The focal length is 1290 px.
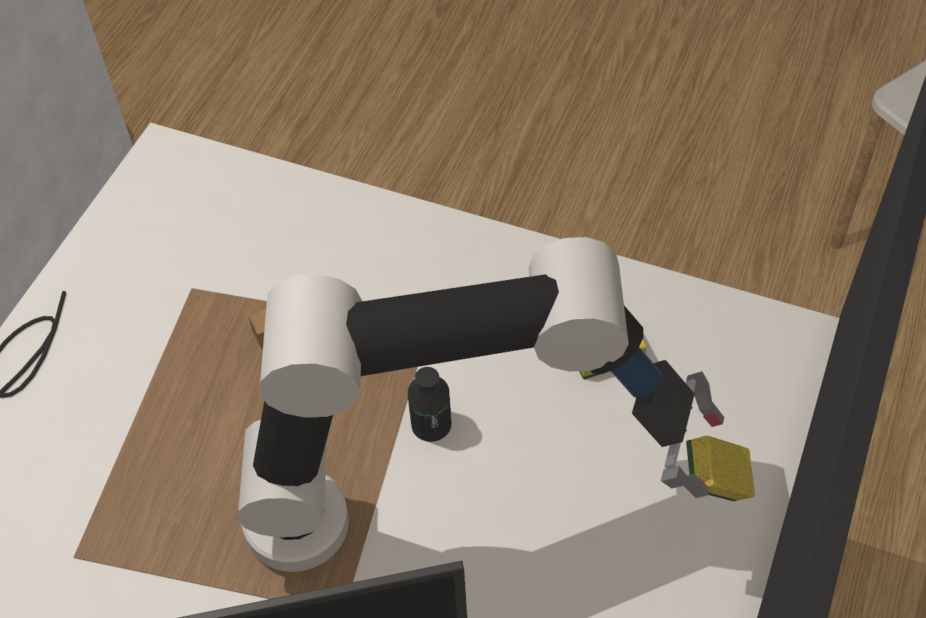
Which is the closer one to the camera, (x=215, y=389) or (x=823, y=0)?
(x=215, y=389)

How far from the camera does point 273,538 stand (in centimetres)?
153.9

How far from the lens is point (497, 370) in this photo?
1.715 metres

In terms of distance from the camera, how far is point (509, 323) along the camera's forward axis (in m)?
1.301

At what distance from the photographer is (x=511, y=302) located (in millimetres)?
1304

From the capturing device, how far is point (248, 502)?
56.19 inches

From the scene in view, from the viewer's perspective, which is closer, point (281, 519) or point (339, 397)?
point (339, 397)

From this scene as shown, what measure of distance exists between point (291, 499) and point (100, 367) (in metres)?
0.454

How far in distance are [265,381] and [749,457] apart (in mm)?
605

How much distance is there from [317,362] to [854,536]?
162.7cm

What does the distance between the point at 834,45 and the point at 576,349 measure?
226.6 cm

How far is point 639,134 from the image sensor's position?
3.150 m

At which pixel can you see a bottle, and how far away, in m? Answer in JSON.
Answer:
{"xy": [429, 405], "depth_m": 1.589}

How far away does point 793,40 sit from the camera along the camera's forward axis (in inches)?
131.17

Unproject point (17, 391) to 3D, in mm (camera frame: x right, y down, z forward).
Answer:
(-594, 110, 1713)

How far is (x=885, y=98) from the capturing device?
256.2 centimetres

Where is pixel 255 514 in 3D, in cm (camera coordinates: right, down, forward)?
(-23.5, 23.2, 144.9)

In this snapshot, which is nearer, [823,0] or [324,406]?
[324,406]
